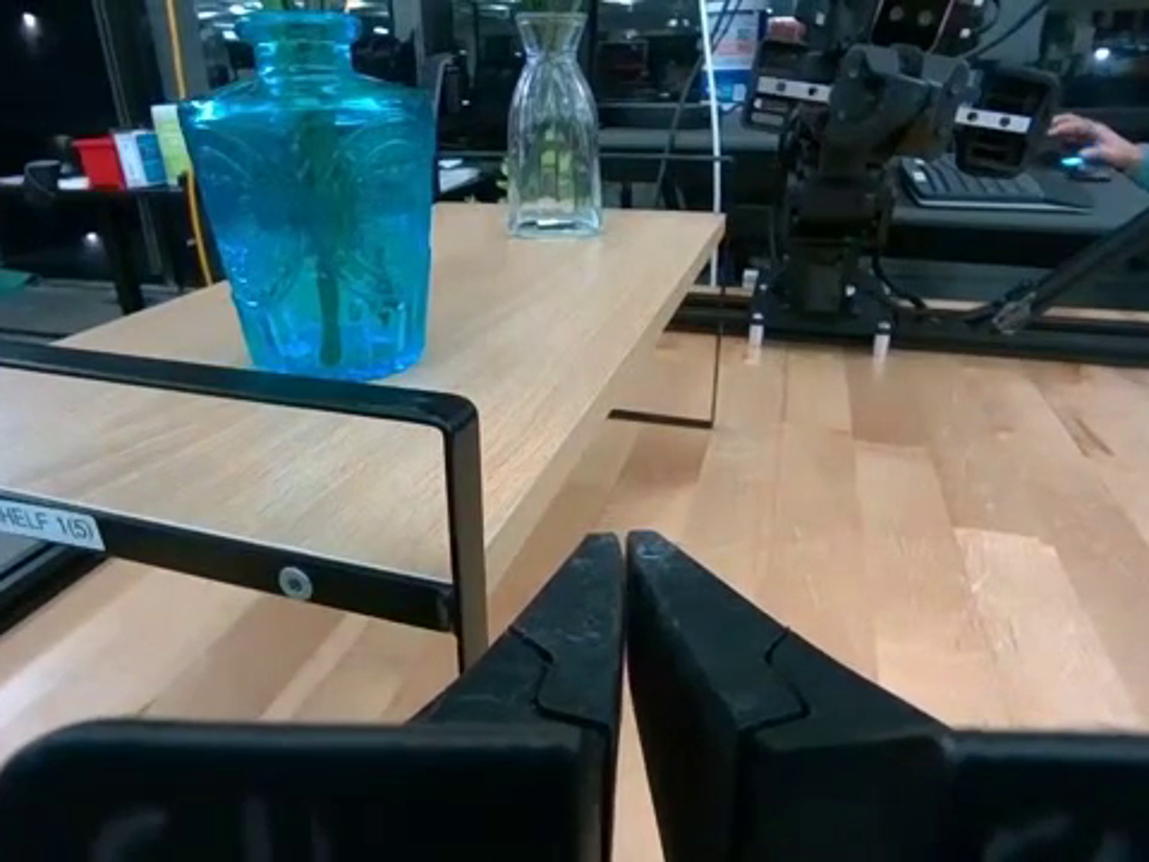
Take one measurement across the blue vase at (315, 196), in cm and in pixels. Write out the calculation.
True size: about 6.6 cm
Edge pixels: (202, 196), (432, 196)
Size in the image = 432 - 202 = 230 px
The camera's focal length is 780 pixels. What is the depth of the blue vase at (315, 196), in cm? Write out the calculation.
Distance from the camera = focal length * true size / size in the image = 780 * 6.6 / 230 = 22.4 cm
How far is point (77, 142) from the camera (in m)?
2.217
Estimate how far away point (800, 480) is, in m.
0.485
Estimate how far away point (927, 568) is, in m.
0.398
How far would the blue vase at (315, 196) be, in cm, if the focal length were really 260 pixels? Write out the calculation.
Distance from the camera = focal length * true size / size in the image = 260 * 6.6 / 230 = 7.5 cm
